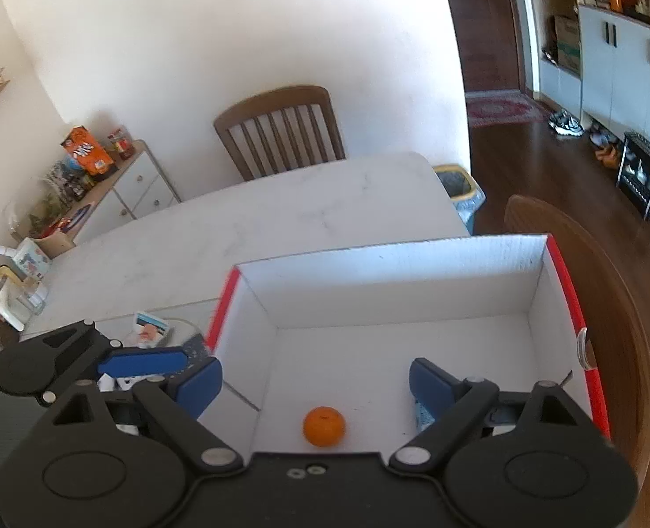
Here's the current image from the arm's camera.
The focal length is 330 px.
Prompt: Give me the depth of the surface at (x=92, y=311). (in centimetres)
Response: 53

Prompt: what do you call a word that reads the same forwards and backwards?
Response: a palindrome

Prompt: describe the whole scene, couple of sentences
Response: The view looks across a light marble-look table in a home, with wooden chairs around it and a cabinet with items on top off to the left. Behind the table is a white wall, and to the right a dark wood floor leads to a door with a red rug and some shoes nearby.

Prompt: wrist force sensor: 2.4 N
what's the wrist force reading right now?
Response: The wrist force sensor reads 2.4 N.

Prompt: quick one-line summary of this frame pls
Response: A pair of dark gripper arms with blue pads reaches toward an open white box with red edges and a small orange fruit inside.

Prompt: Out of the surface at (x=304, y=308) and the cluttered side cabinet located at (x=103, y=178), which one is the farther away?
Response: cluttered side cabinet located at (x=103, y=178)

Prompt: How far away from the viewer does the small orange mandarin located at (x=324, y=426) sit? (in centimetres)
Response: 25

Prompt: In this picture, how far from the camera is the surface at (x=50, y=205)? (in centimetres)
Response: 92

